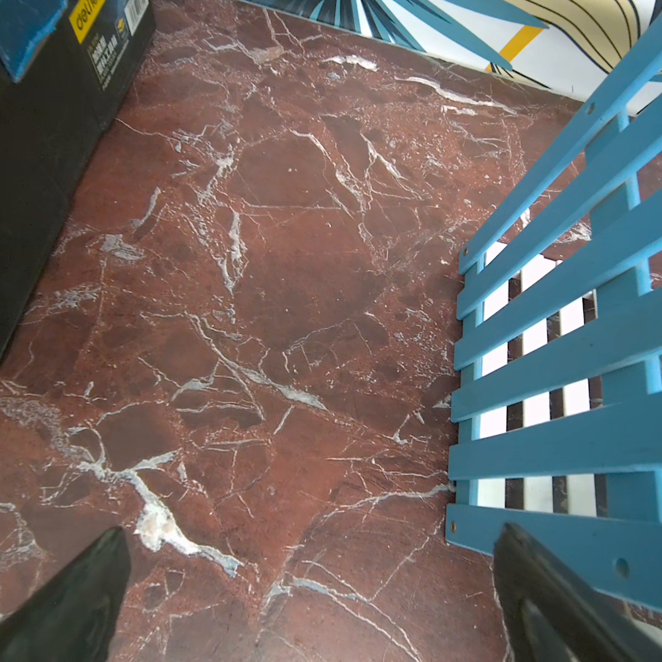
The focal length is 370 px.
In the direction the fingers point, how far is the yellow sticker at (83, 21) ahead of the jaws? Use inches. ~9.5 inches
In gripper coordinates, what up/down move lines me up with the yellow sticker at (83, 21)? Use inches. up: 5.8 inches
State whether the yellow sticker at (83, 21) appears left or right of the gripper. left
